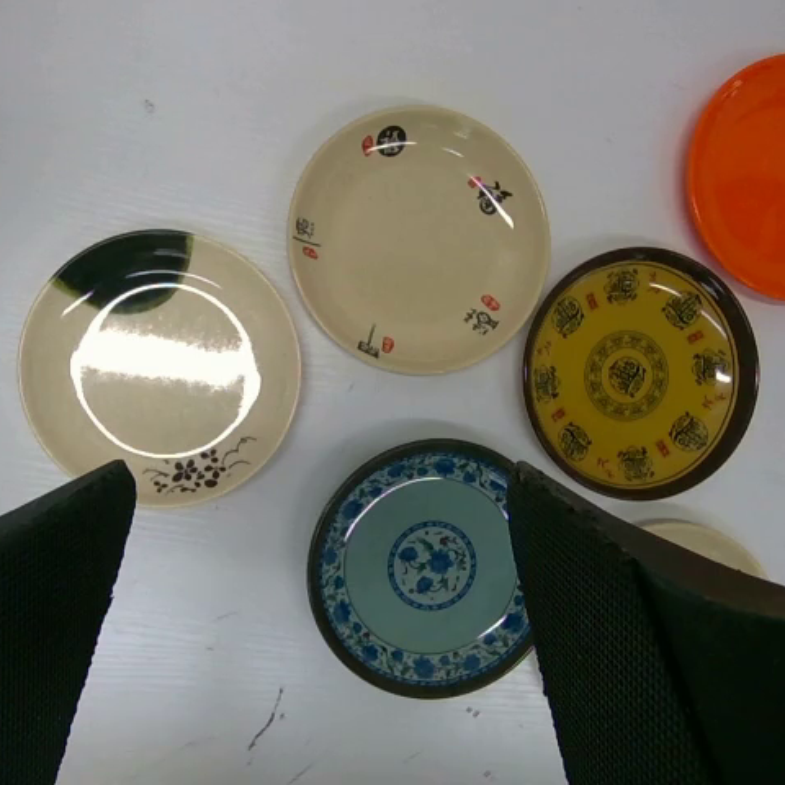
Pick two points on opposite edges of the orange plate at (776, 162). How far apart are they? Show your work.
Physical size ~ 15.0 cm
Edges: (776, 56), (776, 296)
Apparent size = 296 - 56 = 240 px
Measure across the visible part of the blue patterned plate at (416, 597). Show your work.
Physical size ~ 14.7 cm
Edges: (403, 447), (427, 696)
Apparent size = sqrt((427 - 403)**2 + (696 - 447)**2) = 250 px
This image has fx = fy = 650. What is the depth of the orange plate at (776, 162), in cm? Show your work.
Depth = focal length * physical size / apparent size = 650 * 15.0 / 240 = 40.6 cm
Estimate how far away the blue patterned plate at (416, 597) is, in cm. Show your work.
Depth = focal length * physical size / apparent size = 650 * 14.7 / 250 = 38.2 cm
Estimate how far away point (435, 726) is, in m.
0.388
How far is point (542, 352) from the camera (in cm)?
38.6
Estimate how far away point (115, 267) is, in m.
0.352
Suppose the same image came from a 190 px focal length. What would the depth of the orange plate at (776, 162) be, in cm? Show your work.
Depth = focal length * physical size / apparent size = 190 * 15.0 / 240 = 11.9 cm
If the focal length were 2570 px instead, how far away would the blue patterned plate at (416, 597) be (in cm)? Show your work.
Depth = focal length * physical size / apparent size = 2570 * 14.7 / 250 = 151.1 cm
